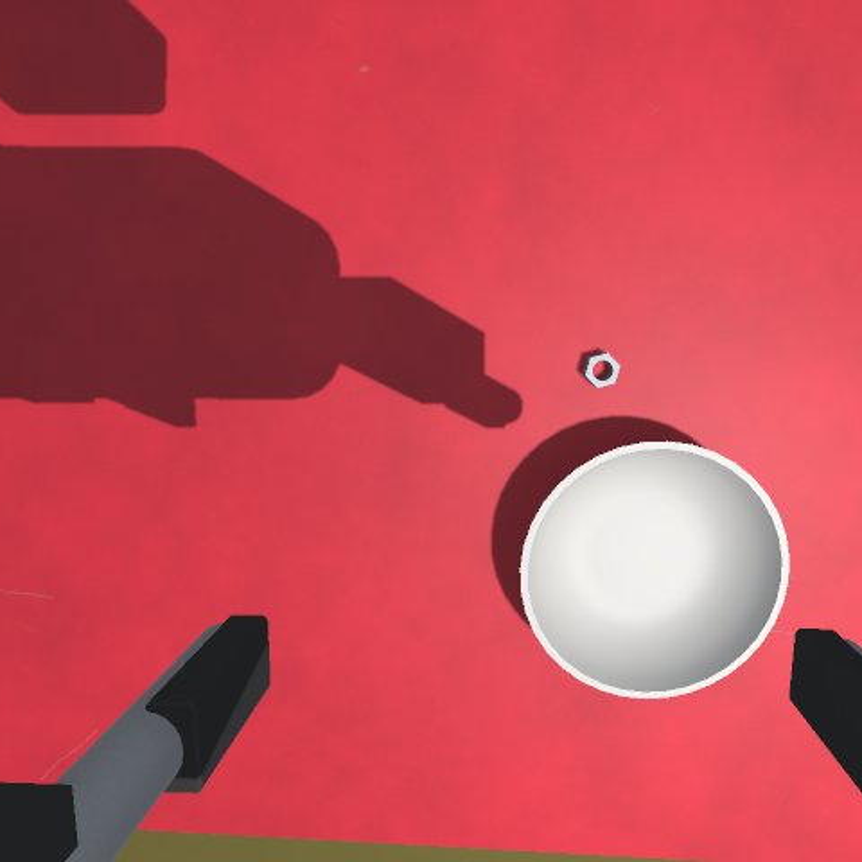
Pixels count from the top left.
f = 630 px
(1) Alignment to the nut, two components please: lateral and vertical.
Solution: 1.5 in right; 1.9 in up
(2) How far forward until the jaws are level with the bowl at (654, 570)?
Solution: roughly 5.6 in
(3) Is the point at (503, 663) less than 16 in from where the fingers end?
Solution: yes
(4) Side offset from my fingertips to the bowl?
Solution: 2.4 in right
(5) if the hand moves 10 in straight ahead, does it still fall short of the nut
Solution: no
